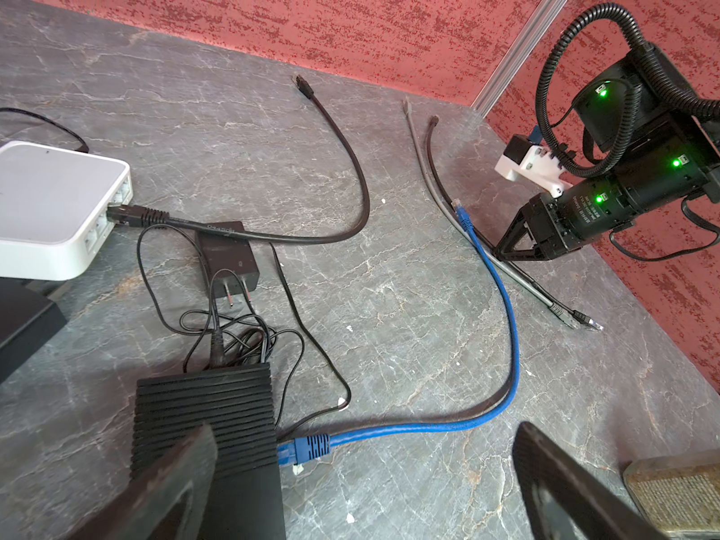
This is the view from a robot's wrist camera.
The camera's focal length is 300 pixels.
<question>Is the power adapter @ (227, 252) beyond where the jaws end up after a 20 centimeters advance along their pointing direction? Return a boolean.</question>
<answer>false</answer>
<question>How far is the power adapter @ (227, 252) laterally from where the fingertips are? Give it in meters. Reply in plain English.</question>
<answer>The lateral offset of the power adapter @ (227, 252) from the gripper fingertips is 0.099 meters left.</answer>
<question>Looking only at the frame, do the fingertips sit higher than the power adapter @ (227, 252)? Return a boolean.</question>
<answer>False.</answer>
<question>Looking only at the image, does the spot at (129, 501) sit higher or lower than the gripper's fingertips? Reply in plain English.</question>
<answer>In the image, the spot at (129, 501) appears lower than the gripper's fingertips.</answer>
